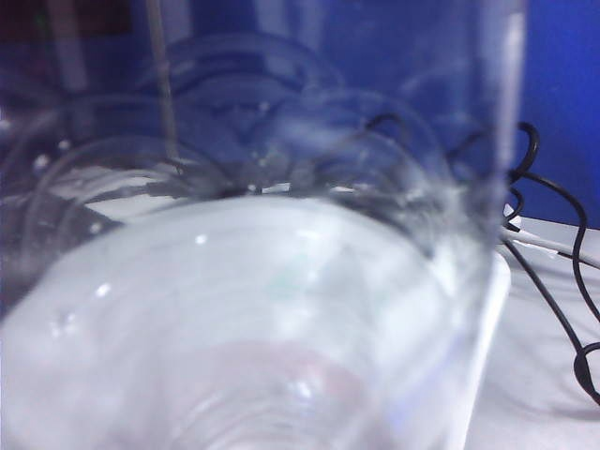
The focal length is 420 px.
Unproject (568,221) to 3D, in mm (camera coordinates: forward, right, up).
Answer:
(355, 216, 4)

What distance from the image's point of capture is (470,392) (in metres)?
0.192

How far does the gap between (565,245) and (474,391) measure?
0.624ft

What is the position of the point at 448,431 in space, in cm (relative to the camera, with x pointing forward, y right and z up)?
(17.3, 5.7, -8.3)

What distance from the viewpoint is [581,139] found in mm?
335

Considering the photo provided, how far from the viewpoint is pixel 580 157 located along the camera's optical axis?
34.0 centimetres

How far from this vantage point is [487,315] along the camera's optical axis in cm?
23.7

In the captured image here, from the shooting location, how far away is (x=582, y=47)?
1.028 feet

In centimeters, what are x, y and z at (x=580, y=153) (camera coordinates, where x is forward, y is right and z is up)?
(33.9, 21.6, 5.8)

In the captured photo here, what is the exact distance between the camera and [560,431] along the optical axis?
209 mm

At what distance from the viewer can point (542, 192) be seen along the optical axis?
1.167ft

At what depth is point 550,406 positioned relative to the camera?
222 millimetres

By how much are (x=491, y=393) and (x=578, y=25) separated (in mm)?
268

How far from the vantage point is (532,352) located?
9.92 inches
